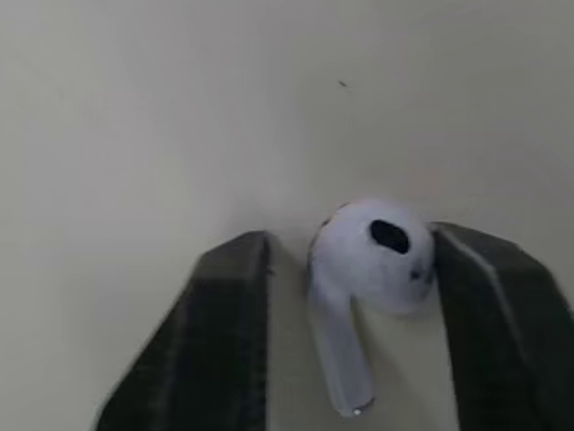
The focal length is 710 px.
Q: Give me the direct distance from the surface at (314, 321) to the surface at (92, 134). (in meters)
A: 0.042 m
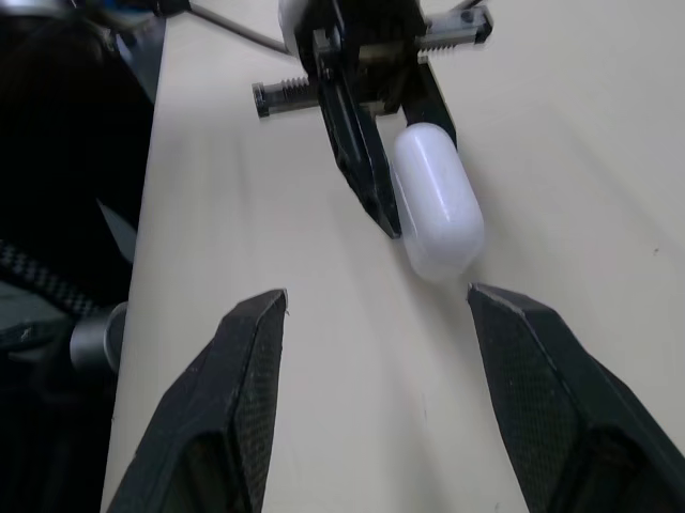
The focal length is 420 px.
Q: Give me the direct distance from the surface at (608, 384) to the surface at (238, 195). (in meters)
A: 0.267 m
